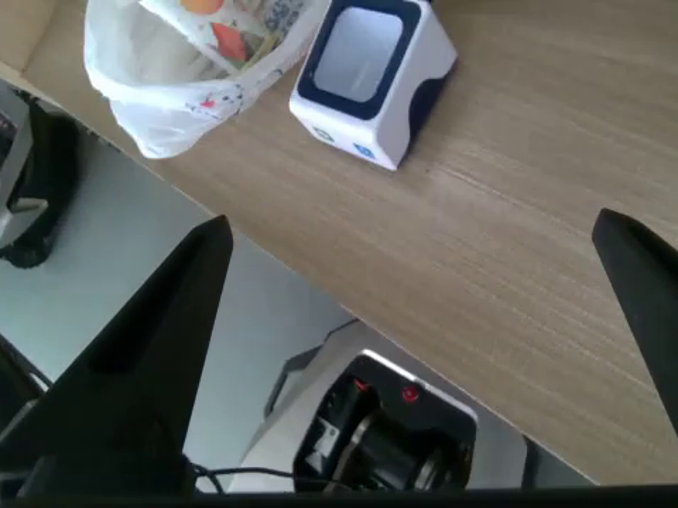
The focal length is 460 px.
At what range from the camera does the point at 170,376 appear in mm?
89

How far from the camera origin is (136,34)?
49.2 centimetres

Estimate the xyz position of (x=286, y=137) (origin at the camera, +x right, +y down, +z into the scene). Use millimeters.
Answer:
(-50, -112, 445)

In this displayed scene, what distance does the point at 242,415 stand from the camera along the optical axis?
127.9cm

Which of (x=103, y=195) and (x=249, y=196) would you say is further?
(x=103, y=195)

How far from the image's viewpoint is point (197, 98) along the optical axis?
422 millimetres

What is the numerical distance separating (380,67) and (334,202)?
11.9 centimetres

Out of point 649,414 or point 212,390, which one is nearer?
point 649,414

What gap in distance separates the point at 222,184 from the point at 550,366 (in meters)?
0.346

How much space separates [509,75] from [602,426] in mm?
258

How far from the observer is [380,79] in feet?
1.077

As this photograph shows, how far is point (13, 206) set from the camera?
1.760 metres

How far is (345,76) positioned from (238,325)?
3.672ft

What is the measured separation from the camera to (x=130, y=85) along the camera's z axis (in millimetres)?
414

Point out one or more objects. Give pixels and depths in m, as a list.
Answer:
- scanner (372, 71): 0.335 m

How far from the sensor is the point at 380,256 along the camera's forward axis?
364mm

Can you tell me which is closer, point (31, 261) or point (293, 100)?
point (293, 100)

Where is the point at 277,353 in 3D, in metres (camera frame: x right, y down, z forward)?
(-0.166, 0.272, 1.277)
